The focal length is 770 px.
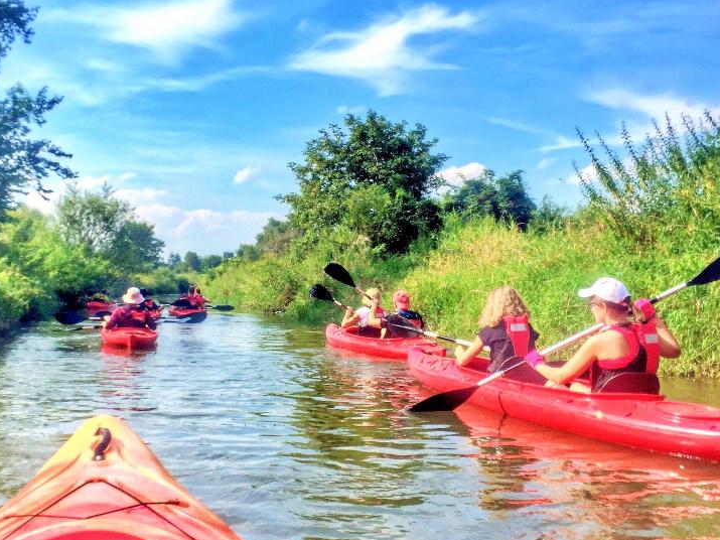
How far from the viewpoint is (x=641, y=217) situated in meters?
10.7

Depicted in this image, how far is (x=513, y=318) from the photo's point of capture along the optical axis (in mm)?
7302

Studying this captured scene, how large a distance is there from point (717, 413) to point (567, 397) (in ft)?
3.83

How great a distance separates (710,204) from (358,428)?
219 inches

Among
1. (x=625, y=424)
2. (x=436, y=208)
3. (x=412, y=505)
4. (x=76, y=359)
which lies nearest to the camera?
(x=412, y=505)

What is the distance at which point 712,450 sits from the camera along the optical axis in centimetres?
542

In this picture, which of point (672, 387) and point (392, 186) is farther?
point (392, 186)

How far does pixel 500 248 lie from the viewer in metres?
16.1

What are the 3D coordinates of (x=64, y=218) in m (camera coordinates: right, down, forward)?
(-15.58, -2.74, 39.88)

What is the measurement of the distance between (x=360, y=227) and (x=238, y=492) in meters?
19.2

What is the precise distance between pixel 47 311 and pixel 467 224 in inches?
469

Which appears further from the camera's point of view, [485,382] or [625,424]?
[485,382]

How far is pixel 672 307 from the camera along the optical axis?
29.9ft

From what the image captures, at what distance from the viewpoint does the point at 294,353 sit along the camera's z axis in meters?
13.1

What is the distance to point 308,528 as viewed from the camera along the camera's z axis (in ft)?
13.4

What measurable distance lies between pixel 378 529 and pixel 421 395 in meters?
4.59

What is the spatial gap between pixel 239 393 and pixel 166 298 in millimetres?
33456

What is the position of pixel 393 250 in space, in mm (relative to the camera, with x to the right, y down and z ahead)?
(981, -586, 23122)

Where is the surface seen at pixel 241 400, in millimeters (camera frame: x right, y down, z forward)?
(-1259, 1380, 8091)

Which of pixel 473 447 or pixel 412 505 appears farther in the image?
pixel 473 447

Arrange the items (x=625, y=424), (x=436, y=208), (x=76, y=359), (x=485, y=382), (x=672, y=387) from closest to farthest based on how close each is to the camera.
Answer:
1. (x=625, y=424)
2. (x=485, y=382)
3. (x=672, y=387)
4. (x=76, y=359)
5. (x=436, y=208)

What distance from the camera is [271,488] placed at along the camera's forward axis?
4816 millimetres

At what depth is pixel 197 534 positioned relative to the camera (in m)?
2.37
